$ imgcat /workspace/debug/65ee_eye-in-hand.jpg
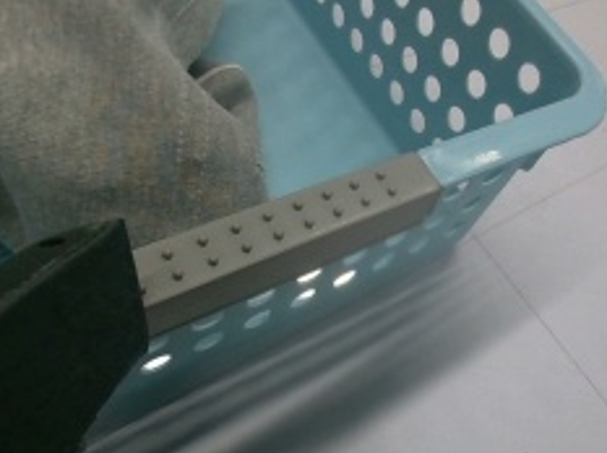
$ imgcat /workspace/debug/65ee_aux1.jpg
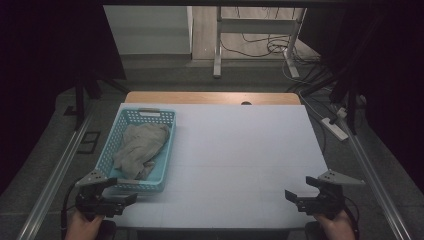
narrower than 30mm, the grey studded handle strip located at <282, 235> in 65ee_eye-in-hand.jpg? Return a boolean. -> true
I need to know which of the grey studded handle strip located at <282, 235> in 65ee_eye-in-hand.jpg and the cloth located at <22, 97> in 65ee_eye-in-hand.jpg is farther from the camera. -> cloth
